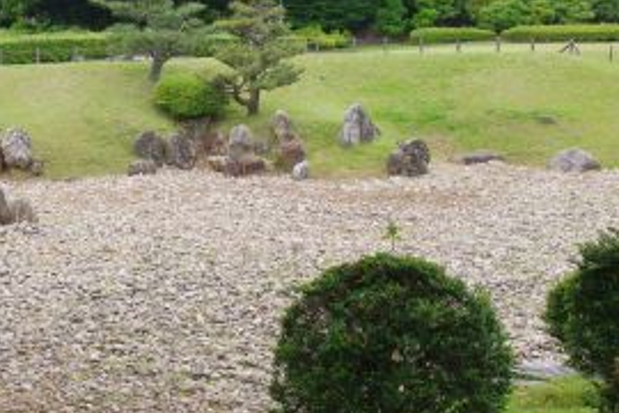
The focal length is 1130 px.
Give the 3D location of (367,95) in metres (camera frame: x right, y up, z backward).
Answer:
(1.53, 2.95, -30.15)

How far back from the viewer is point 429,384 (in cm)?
708

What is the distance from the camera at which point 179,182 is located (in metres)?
23.5

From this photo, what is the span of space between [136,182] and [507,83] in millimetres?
11737

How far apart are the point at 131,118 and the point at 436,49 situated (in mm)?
13304

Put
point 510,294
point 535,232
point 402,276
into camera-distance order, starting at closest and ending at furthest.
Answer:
point 402,276, point 510,294, point 535,232

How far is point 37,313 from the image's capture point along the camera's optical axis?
43.8ft

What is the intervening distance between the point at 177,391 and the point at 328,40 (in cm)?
2704

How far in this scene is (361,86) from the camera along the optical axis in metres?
30.7

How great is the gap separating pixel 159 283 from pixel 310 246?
3.22 meters

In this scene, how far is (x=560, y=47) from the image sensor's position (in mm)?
36508

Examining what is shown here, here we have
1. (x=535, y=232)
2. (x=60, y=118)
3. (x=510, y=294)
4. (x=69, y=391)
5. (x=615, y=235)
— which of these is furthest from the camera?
(x=60, y=118)

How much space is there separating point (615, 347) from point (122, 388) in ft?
21.6

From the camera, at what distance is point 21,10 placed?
42068mm

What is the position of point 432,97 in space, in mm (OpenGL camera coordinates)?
(3176, 2865, -29981)

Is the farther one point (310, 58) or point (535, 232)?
point (310, 58)

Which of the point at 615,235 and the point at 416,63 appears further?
the point at 416,63

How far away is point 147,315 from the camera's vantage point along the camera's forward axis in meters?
13.3

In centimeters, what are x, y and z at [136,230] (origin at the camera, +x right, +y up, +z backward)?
(-285, -40, -1845)

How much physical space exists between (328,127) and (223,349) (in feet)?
52.1

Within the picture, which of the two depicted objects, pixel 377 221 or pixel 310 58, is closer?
pixel 377 221

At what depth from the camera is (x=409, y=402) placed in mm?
7077

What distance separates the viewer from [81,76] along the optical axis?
1166 inches
